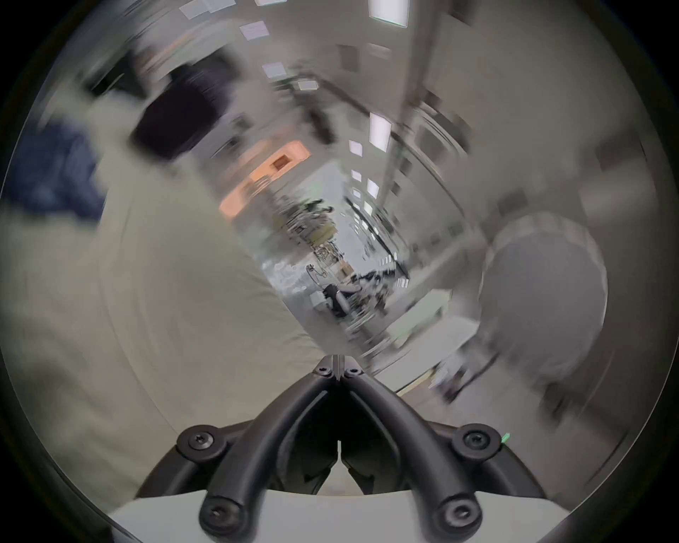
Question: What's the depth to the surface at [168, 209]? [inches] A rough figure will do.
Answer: 16

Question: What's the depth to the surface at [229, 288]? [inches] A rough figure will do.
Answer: 24

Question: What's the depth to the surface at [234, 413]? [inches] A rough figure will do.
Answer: 14

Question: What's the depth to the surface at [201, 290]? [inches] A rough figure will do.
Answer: 18

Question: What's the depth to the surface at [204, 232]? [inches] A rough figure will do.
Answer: 22

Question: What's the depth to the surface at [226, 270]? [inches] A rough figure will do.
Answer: 25

